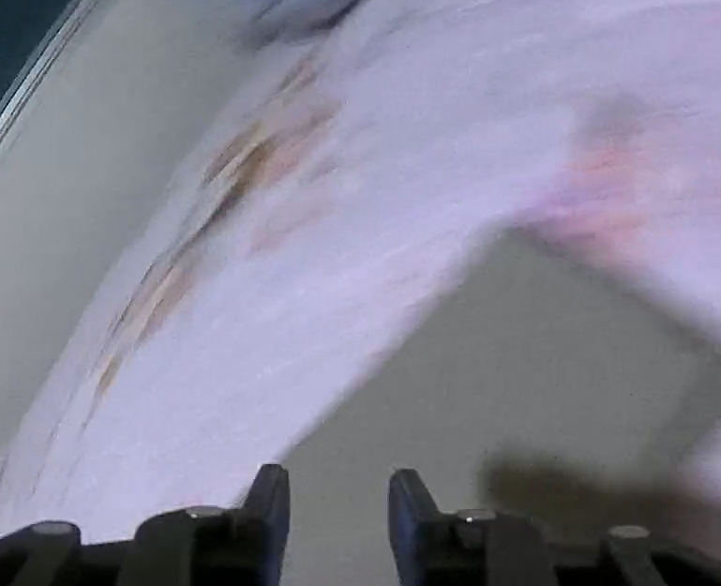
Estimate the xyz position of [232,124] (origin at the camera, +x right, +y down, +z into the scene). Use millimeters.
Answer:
(-201, -267, 1067)

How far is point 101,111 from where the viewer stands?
1.689m

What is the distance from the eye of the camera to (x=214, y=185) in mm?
881

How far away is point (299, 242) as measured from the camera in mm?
488

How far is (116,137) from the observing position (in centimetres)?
171.1

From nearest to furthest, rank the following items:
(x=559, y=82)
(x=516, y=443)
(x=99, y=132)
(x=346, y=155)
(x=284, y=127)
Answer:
(x=516, y=443) < (x=559, y=82) < (x=346, y=155) < (x=284, y=127) < (x=99, y=132)

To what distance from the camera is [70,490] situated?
0.629 metres

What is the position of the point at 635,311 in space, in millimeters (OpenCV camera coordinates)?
(85, 5, 205)

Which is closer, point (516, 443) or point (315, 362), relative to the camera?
point (516, 443)

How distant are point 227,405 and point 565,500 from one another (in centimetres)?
27.3

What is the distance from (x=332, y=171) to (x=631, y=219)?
32.0 cm

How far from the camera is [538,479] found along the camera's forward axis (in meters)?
0.197

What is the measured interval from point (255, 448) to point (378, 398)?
0.096 metres

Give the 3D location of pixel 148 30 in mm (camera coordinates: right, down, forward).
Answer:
(-548, -691, 1674)

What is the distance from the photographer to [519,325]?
24.5 cm

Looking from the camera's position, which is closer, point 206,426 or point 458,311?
point 458,311

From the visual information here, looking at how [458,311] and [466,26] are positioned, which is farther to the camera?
[466,26]

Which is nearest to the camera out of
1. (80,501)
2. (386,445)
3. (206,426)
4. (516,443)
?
(516,443)

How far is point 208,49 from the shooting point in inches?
67.84

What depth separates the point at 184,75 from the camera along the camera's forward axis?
5.651ft

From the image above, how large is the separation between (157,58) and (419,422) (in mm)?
1676

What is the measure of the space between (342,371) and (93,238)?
5.227ft

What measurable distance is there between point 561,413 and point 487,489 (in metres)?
0.033
